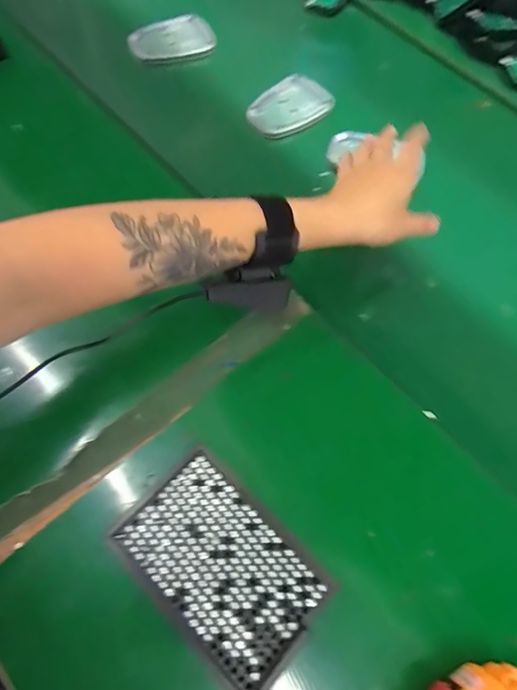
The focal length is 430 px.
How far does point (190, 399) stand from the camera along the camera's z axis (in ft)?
1.157

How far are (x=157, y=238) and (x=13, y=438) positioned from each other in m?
0.269

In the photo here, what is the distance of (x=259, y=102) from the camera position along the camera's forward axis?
1.663 ft

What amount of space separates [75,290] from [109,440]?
5.15 inches

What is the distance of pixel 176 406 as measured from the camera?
34.9cm

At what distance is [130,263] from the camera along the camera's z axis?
0.832 ft

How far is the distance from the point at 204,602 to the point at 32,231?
25.2 cm

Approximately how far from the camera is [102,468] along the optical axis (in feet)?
1.051

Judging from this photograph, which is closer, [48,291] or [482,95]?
[48,291]

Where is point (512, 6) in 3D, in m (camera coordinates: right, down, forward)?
(0.332, -0.442, 0.554)

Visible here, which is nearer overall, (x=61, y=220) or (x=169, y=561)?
(x=61, y=220)

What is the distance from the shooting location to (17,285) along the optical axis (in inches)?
9.21

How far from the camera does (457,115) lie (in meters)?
0.561

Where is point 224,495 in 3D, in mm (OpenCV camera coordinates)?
(-25, 109, 310)

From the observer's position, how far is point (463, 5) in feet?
1.828

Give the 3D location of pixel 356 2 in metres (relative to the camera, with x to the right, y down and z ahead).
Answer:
(0.140, -0.492, 0.604)

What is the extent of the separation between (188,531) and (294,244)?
215 millimetres

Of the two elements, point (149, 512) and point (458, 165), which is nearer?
point (149, 512)

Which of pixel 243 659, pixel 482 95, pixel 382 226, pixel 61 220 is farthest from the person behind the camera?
pixel 482 95

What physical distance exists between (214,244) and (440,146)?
45.6 centimetres

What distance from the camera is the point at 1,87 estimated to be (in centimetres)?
51.1

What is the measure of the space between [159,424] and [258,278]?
0.141 meters

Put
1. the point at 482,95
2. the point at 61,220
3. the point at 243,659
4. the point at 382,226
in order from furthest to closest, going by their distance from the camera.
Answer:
1. the point at 482,95
2. the point at 382,226
3. the point at 243,659
4. the point at 61,220
